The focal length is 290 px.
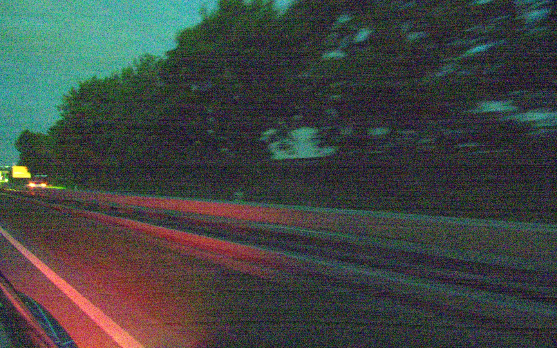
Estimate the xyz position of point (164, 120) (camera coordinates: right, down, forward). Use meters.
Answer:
(-9.73, -4.54, 25.62)

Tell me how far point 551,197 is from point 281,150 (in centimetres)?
1596

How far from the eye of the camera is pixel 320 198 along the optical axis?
1856cm

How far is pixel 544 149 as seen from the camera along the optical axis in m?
12.9

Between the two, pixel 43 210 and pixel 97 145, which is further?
pixel 97 145

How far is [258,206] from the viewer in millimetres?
20791

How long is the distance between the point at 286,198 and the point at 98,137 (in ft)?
116

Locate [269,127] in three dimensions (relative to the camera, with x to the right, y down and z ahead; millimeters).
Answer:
(-472, -4057, 26489)

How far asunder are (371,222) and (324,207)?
5526 millimetres

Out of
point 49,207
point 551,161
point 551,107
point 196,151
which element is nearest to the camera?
point 49,207

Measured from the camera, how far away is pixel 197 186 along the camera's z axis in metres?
29.5

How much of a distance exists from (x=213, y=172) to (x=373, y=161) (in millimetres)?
15212

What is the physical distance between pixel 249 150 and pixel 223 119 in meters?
5.01

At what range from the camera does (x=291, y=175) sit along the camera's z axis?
22782 mm

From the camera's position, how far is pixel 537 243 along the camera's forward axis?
25.2 feet

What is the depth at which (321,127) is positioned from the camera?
19058mm

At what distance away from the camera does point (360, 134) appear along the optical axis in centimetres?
1776

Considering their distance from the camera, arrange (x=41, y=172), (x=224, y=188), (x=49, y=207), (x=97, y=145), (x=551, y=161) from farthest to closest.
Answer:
(x=41, y=172) → (x=97, y=145) → (x=224, y=188) → (x=551, y=161) → (x=49, y=207)

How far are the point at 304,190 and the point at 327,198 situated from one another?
7.90 ft

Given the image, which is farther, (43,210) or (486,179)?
(486,179)

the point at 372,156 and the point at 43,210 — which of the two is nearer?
the point at 43,210

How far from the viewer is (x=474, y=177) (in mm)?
13682

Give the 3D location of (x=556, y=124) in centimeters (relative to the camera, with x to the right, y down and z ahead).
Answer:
(1258, -209, 1289)
